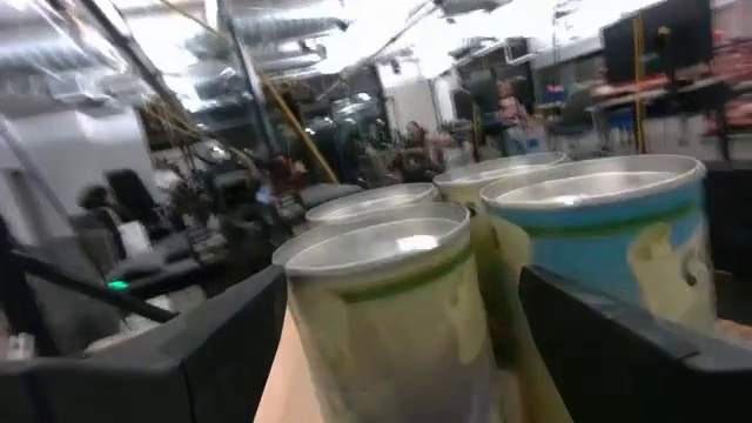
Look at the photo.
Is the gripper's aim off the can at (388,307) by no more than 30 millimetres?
Yep.
